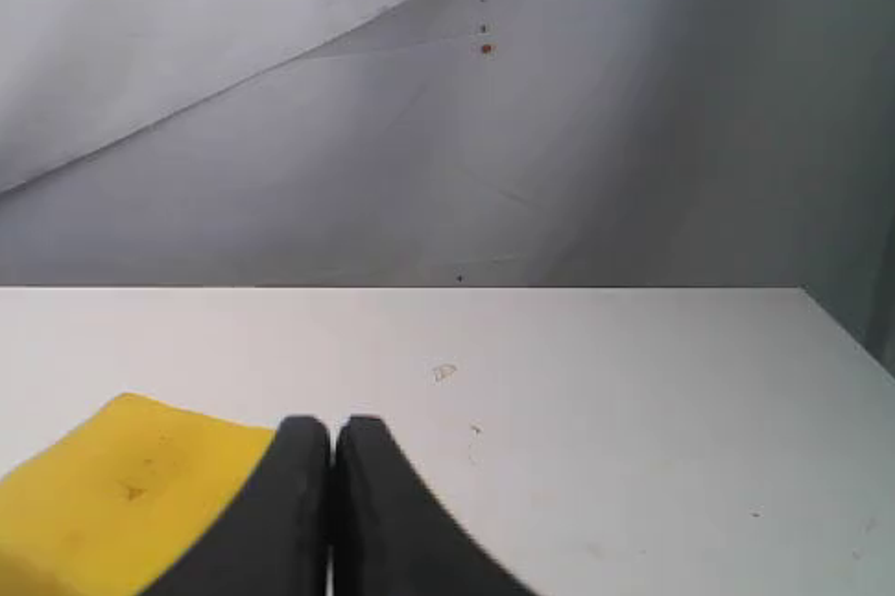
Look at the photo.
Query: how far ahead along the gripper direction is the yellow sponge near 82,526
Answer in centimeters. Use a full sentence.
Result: Projected onto the approach axis, the distance from the fingertips to the yellow sponge near 82,526 comes to 20 centimeters.
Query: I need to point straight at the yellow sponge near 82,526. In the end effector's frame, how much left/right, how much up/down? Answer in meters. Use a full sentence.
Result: The gripper should go 0.09 meters to the left and 0.14 meters down.
